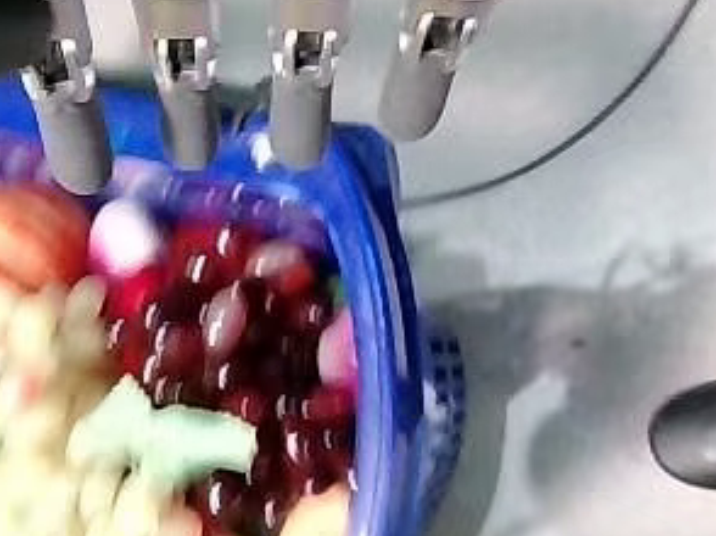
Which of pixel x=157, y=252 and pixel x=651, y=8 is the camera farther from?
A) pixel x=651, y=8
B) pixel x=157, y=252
A
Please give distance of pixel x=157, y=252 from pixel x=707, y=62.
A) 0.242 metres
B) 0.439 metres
B
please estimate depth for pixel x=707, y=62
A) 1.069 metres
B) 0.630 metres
B
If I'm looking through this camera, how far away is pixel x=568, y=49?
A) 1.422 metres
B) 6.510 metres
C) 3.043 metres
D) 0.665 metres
D
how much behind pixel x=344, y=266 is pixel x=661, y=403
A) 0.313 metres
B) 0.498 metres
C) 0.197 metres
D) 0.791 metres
A
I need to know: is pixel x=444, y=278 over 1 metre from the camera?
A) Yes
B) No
B
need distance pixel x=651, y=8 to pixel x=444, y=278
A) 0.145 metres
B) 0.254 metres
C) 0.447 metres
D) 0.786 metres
B
